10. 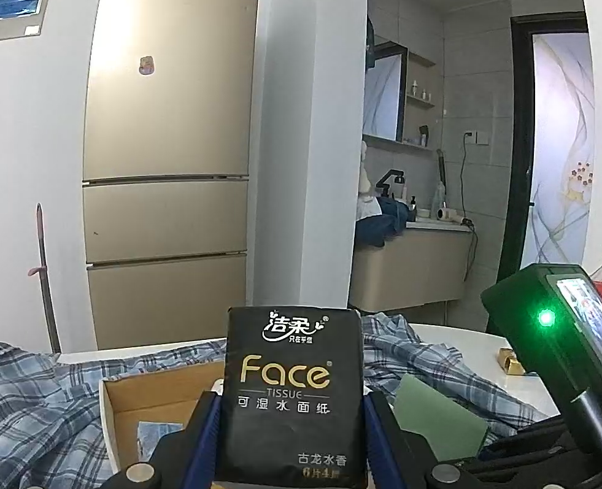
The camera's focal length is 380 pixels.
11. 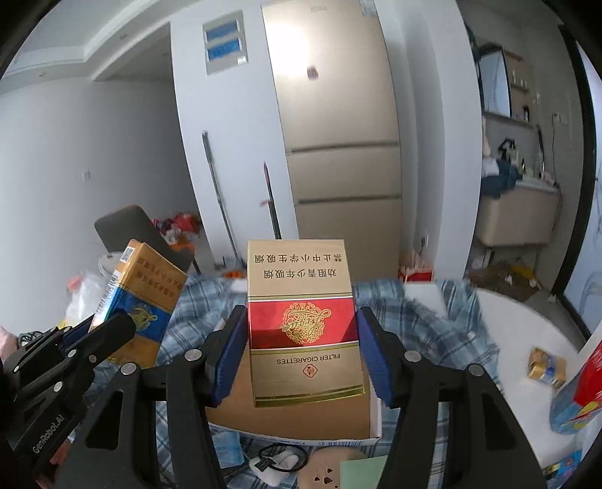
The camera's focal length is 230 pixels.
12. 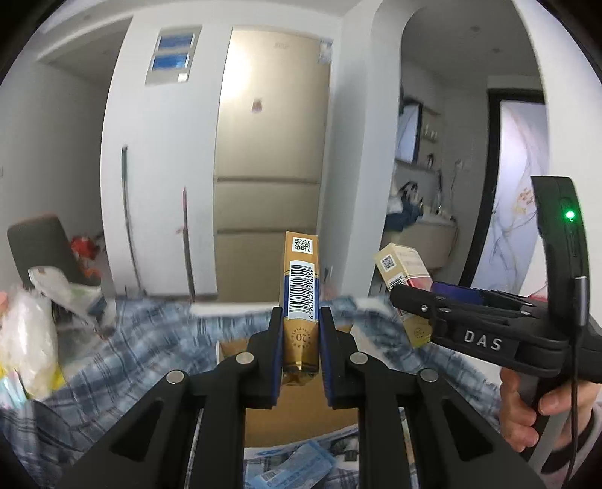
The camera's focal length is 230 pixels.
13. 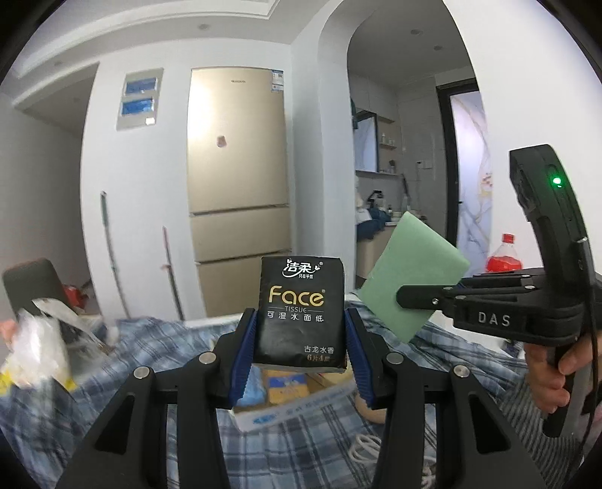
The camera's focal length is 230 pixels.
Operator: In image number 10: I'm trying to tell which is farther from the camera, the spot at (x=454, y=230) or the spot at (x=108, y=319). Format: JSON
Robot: {"value": "spot at (x=454, y=230)"}
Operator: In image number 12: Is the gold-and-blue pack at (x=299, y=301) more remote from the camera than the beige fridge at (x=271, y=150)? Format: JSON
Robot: {"value": false}
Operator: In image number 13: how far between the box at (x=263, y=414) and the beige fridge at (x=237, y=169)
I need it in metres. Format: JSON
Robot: {"value_m": 1.08}
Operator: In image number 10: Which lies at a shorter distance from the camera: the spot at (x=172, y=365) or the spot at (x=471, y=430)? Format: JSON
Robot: {"value": "spot at (x=471, y=430)"}
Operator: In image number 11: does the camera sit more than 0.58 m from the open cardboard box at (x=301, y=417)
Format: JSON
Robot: {"value": false}
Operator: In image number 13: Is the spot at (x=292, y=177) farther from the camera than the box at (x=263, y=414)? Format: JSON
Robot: {"value": true}
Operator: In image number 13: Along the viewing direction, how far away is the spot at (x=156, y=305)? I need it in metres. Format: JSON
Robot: {"value_m": 1.47}
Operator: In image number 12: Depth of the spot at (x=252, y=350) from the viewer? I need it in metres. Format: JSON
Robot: {"value_m": 0.08}
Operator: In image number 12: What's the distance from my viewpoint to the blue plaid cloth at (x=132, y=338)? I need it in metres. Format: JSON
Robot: {"value_m": 0.29}
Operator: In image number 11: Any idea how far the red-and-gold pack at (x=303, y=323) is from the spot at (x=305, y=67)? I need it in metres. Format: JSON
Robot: {"value_m": 1.05}
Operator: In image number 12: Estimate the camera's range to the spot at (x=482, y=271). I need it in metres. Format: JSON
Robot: {"value_m": 1.55}
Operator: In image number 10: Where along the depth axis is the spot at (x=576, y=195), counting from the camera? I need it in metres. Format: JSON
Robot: {"value_m": 1.54}
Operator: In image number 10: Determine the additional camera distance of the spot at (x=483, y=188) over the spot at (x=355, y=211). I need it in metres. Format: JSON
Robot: {"value_m": 0.52}
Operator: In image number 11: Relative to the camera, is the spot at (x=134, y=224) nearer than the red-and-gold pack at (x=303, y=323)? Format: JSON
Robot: {"value": false}
